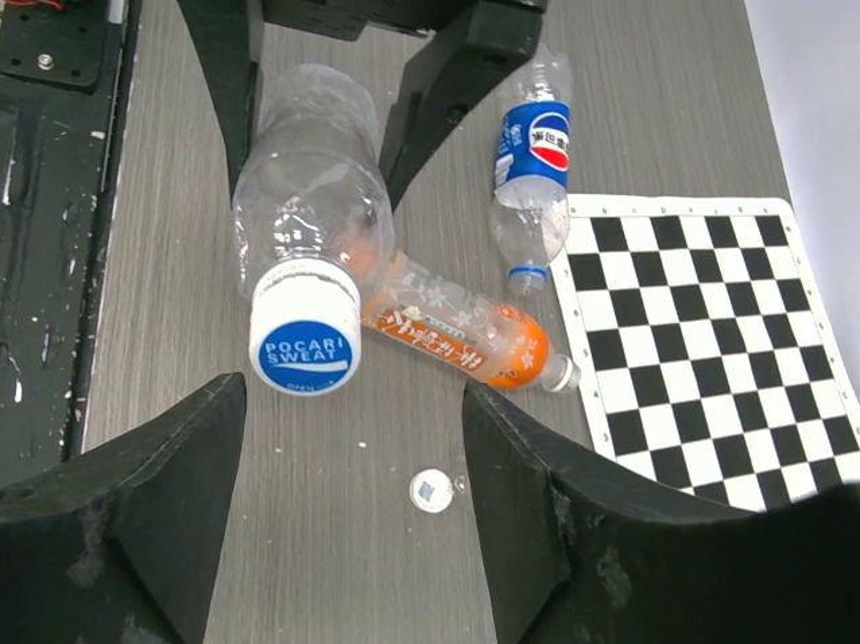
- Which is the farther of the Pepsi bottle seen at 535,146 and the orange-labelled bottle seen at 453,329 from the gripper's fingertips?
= Pepsi bottle
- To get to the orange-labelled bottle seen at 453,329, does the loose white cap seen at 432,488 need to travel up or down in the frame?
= up
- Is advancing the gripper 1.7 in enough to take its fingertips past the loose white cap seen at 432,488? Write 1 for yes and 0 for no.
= 0
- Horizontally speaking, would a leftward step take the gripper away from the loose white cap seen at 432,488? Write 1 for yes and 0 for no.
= 1
